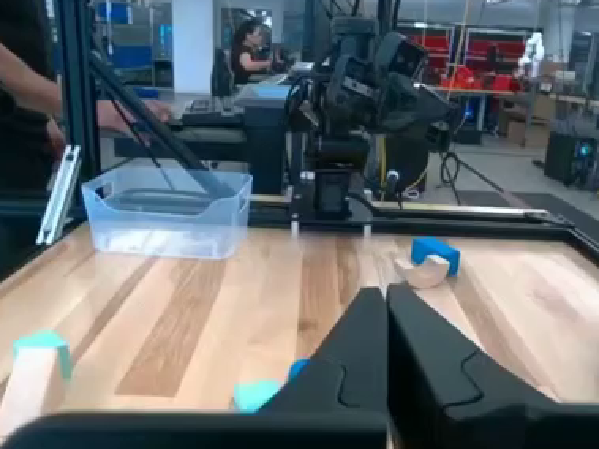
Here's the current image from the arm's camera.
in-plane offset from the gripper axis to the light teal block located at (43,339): left: 23 centimetres / down: 16 centimetres
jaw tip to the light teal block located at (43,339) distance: 37 centimetres
